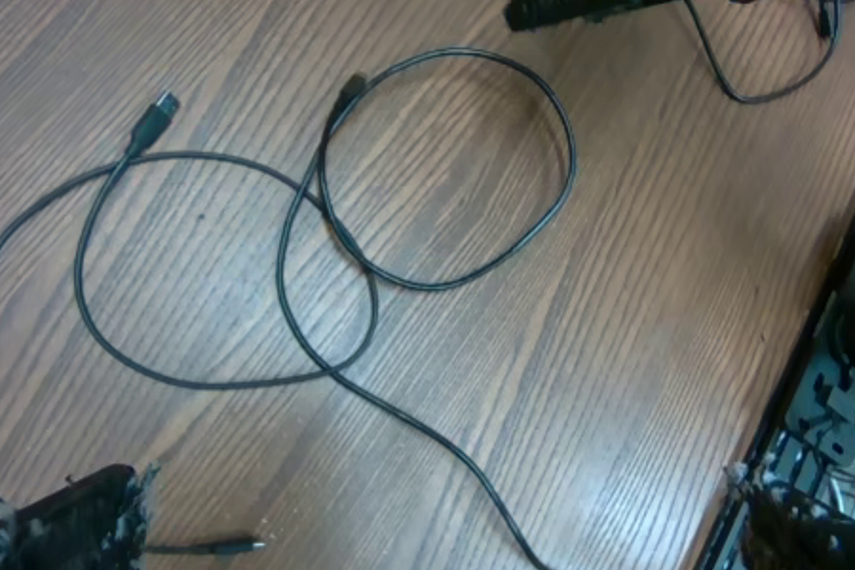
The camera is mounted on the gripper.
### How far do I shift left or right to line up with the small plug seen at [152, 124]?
Roughly 0.197 metres to the left for the small plug seen at [152, 124].

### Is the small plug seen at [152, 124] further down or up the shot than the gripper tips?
In the shot, the small plug seen at [152, 124] appears further up.

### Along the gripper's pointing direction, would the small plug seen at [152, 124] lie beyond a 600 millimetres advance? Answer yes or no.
no

